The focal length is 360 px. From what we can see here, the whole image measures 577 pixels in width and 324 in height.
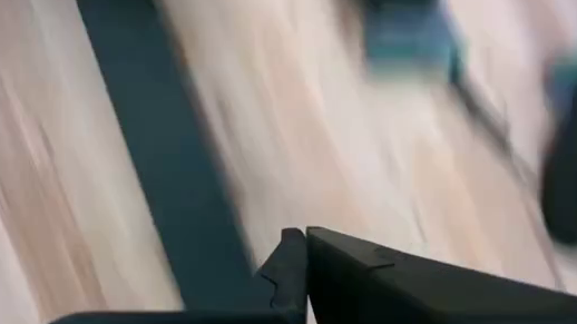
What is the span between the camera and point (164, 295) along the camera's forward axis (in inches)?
10.79

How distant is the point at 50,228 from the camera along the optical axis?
10.79 inches

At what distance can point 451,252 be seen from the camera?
0.962 ft

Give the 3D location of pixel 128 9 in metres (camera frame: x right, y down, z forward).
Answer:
(-0.134, -0.127, 0.299)

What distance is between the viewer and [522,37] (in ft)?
1.043

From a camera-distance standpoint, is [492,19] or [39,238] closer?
[39,238]

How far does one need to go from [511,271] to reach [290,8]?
281 mm

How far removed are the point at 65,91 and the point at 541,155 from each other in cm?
39.6

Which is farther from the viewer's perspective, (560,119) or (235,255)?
(560,119)

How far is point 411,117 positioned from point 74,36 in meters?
0.287

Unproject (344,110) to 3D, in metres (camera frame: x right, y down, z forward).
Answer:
(0.045, -0.042, 0.301)

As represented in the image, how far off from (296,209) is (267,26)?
15.4cm

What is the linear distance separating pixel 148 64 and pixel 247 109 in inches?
3.55

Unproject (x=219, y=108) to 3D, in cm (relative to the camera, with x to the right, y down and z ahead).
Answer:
(-5.6, -4.3, 29.4)

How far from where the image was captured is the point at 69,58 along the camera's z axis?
29.1 centimetres

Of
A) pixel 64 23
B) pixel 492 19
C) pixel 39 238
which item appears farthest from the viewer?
pixel 492 19

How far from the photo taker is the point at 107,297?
27.1cm

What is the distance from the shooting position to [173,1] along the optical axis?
0.302 m

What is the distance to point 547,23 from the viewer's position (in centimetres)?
32.1

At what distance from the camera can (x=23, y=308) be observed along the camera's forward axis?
10.45 inches

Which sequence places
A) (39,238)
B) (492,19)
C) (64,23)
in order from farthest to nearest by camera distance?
(492,19)
(64,23)
(39,238)

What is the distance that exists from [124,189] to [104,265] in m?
0.062
